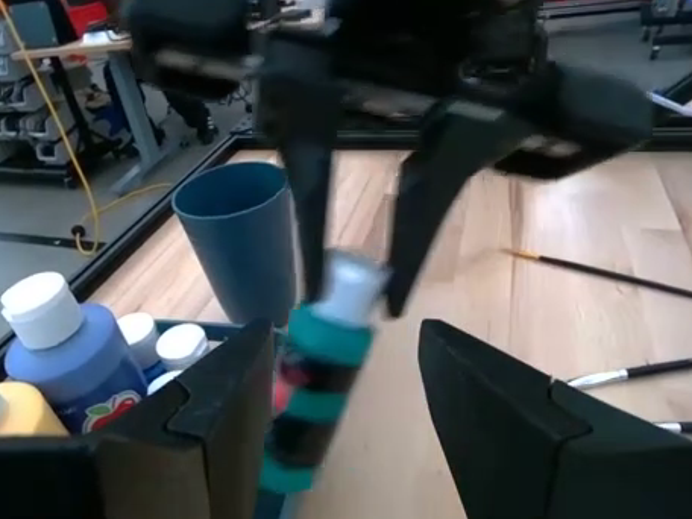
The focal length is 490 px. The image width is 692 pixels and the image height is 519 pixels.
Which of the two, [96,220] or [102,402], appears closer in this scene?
[102,402]

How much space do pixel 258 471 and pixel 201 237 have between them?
26.2 cm

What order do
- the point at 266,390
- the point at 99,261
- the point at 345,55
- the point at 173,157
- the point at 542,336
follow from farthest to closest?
the point at 173,157
the point at 99,261
the point at 542,336
the point at 345,55
the point at 266,390

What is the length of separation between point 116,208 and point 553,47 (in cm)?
322.2

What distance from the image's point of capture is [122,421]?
0.203ft

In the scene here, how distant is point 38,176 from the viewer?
2.78 m

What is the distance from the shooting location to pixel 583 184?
54.0cm

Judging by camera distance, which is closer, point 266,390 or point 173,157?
point 266,390

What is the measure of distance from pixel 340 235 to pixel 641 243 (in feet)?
0.89

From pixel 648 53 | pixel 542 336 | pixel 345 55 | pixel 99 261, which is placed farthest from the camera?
pixel 648 53

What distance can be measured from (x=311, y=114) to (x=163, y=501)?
139 mm

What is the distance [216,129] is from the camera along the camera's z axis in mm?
3179

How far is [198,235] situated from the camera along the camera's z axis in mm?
332

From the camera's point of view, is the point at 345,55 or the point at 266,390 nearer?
the point at 266,390

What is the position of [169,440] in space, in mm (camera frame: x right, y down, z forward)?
(-21, 22, 57)

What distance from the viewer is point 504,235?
0.48 meters

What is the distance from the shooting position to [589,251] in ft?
1.47

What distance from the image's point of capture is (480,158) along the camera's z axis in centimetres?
17.8

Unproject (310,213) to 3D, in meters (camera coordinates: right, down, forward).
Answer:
(-0.013, -0.016, 0.172)

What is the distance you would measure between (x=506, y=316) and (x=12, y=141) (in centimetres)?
321.6

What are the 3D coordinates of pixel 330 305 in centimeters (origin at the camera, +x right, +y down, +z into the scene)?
(-0.6, 1.7, 17.8)

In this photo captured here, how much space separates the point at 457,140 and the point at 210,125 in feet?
10.75

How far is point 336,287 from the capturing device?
0.18 m
